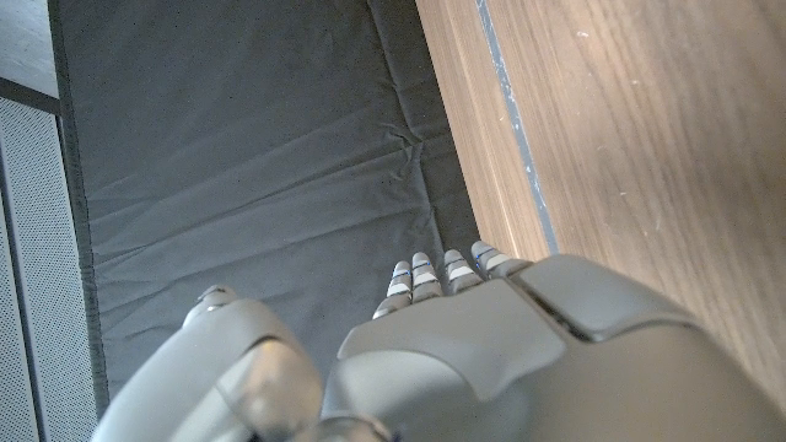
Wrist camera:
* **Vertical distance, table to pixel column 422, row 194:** 8.3 cm
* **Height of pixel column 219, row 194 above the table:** 49.4 cm
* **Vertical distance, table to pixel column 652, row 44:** 0.0 cm
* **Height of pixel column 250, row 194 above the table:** 42.5 cm
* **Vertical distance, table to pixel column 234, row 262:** 48.7 cm
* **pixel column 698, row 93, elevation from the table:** 0.0 cm
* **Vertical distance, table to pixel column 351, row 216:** 22.5 cm
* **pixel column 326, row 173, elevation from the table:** 25.4 cm
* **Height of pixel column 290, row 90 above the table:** 29.2 cm
